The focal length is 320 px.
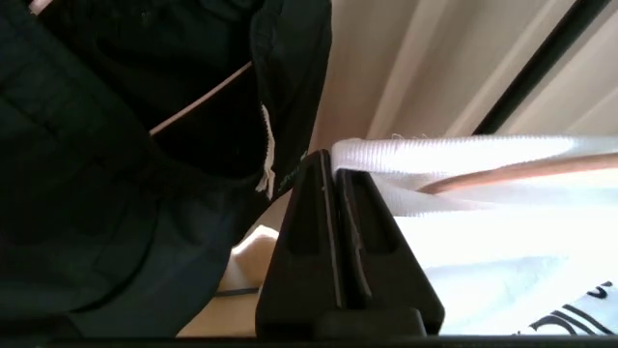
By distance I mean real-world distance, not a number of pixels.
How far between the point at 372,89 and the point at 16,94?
574 mm

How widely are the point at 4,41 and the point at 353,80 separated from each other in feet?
1.790

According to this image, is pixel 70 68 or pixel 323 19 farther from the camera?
pixel 323 19

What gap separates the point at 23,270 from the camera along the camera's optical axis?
19.2 centimetres

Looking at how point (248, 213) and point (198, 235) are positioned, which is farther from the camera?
point (248, 213)

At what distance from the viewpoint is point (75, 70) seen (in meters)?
0.165

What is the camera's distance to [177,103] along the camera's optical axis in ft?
0.890

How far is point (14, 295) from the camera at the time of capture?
7.59 inches

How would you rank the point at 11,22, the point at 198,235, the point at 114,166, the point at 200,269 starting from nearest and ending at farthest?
the point at 11,22
the point at 114,166
the point at 198,235
the point at 200,269

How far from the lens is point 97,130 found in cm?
18.6

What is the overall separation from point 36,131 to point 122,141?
42 millimetres

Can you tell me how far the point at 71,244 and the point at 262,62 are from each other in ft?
0.688

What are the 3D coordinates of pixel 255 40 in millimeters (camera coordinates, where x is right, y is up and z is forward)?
(-46, 118, 274)

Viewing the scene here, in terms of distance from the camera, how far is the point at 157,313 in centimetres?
34.6

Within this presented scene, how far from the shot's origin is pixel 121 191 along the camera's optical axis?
21.4 cm

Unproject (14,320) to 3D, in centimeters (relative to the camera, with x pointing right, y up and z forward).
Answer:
(-19.2, -9.6, 20.0)

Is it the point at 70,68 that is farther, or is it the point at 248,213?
the point at 248,213

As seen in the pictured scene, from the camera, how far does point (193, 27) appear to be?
26.2 centimetres

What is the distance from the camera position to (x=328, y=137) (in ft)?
2.572

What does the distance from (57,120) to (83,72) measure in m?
0.032

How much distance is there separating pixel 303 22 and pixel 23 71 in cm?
24.2

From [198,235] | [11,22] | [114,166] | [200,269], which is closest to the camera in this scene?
[11,22]

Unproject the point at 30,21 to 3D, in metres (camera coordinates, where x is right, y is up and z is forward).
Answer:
(-0.131, 0.072, 0.145)
